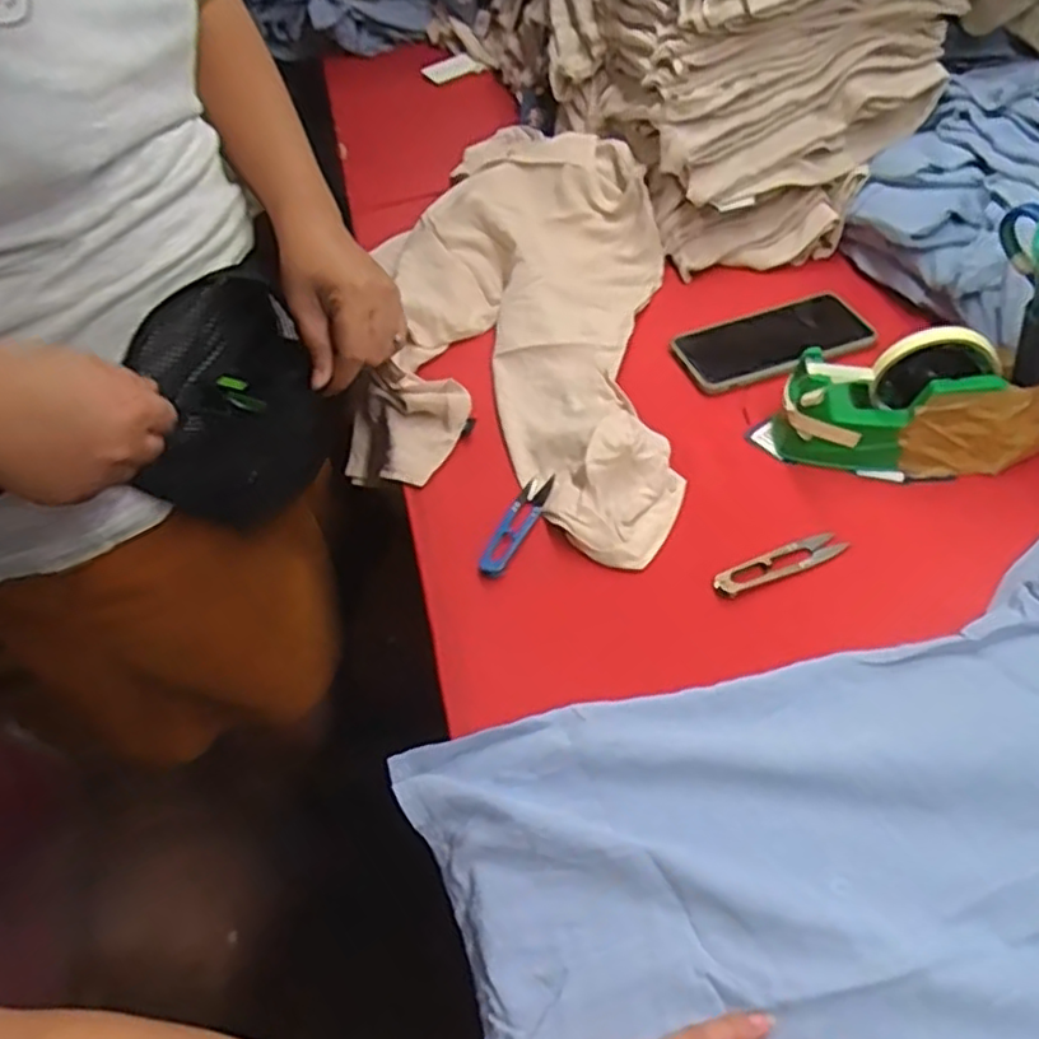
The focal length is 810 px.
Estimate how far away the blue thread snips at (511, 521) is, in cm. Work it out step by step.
Opposite edges: (554, 475), (485, 577)
Actual span: about 9.3 cm
Span in pixels = sqrt((554 - 485)^2 + (577 - 475)^2) = 123 px
Depth = focal length * actual span / span in pixels = 810 * 9.3 / 123 = 61.2 cm
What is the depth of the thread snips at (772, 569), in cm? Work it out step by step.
Opposite edges: (714, 591), (846, 541)
Actual span: about 9.8 cm
Span in pixels = sqrt((846 - 714)^2 + (591 - 541)^2) = 141 px
Depth = focal length * actual span / span in pixels = 810 * 9.8 / 141 = 56.3 cm
